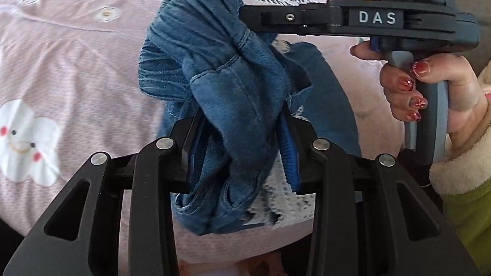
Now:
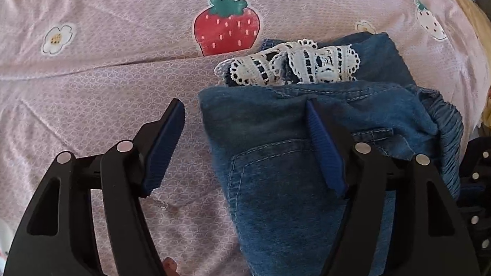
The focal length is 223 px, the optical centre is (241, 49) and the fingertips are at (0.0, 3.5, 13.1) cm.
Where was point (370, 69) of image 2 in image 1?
[296, 58]
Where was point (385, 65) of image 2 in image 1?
[309, 60]
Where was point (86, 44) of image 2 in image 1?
[128, 21]
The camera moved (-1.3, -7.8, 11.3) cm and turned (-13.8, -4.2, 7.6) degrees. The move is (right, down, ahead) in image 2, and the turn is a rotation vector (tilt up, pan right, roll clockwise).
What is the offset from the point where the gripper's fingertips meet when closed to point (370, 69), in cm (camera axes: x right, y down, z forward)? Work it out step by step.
In image 1: (296, 58)
Lens distortion: large, but it has little effect on this depth
Without the rotation = (296, 58) rotated by (13.8, 4.2, -7.6) degrees = (312, -6)
Shift in y = -6 - 69 = -75 px
Pixels from centre = -6 - 49 = -55 px
Depth = (focal length * move down - pixels from centre * move ahead) / shift = (223 * (-7.8) - (-55) * 11.3) / (-75) = (-1739.4 - (-621.5)) / (-75) = -1117.9 / (-75) = 14.9 cm
Right of the camera ≈ 9.8 cm
Down from the camera ≈ 1.5 cm
From the fingertips = (right, down, depth) - fingertips = (9.8, 1.5, 14.9) - (0.0, 3.5, 13.1) = (9.8, -2.0, 1.8) cm
Is that point where the fingertips would close? no
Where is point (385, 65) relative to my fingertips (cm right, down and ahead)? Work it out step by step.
In image 1: (309, 60)
Lens distortion: large, but it has little effect on this depth
Without the rotation = (309, 60) rotated by (13.8, 4.2, -7.6) degrees = (326, -5)
Shift in y = -5 - 65 = -70 px
Pixels from centre = -5 - 49 = -54 px
Depth = (focal length * move down - pixels from centre * move ahead) / shift = (223 * (-7.8) - (-54) * 11.3) / (-70) = (-1739.4 - (-610.2)) / (-70) = -1129.2 / (-70) = 16.1 cm
Right of the camera ≈ 12.2 cm
Down from the camera ≈ 1.4 cm
From the fingertips = (right, down, depth) - fingertips = (12.2, 1.4, 16.1) - (0.0, 3.5, 13.1) = (12.2, -2.1, 3.0) cm
Is that point where the fingertips would close? no
